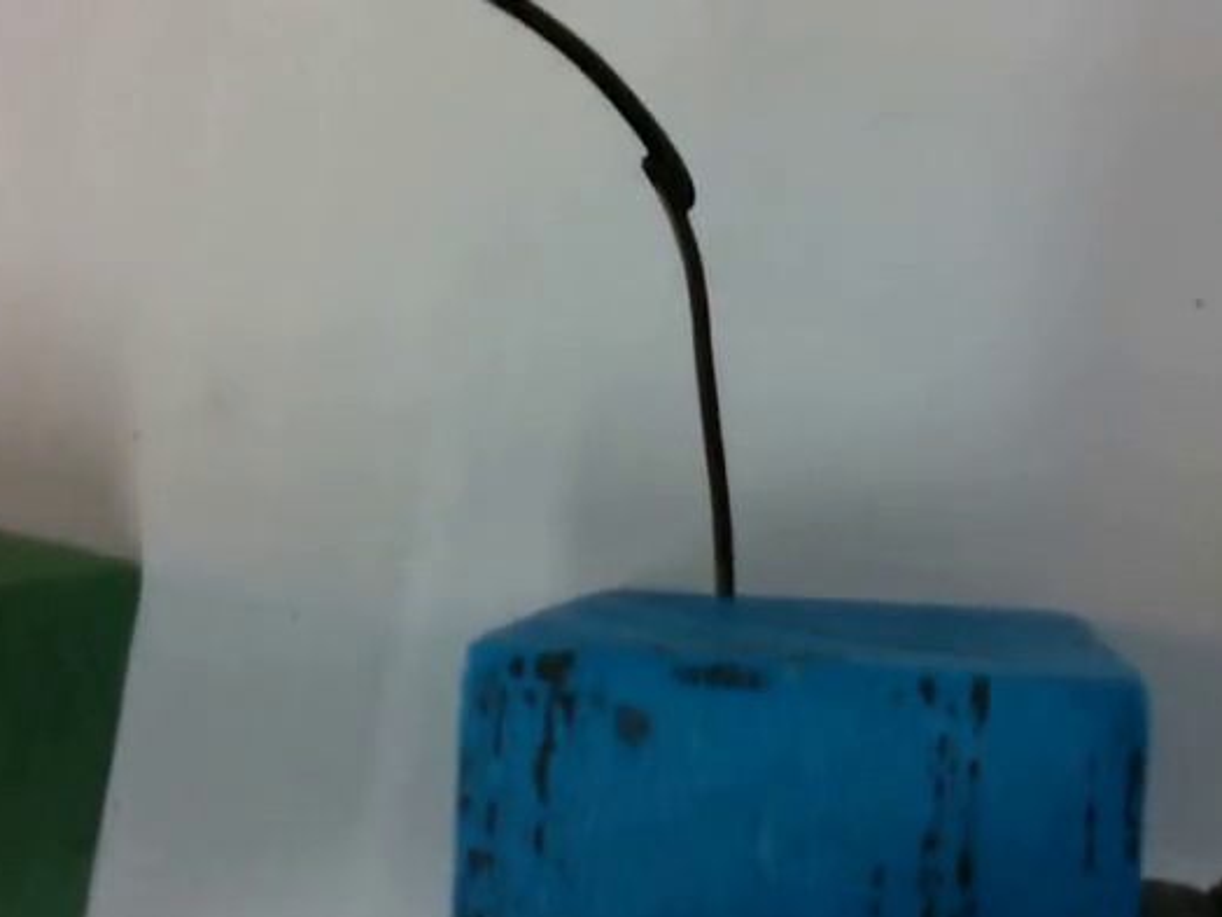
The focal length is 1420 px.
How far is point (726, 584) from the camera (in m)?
0.150
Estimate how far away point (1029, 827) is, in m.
0.098
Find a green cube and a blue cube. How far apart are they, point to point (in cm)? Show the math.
Green cube: pixel (3, 773), depth ≈ 14.2 cm
Blue cube: pixel (796, 866), depth ≈ 10.1 cm
Difference across the image ≈ 7.4 cm
Depth difference = 14.2 - 10.1 = 4.1 cm
Straight-line distance = √(difference across the image² + depth difference²) = √(7.4² + 4.1²) = 8.5 cm
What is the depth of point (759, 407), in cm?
14.9
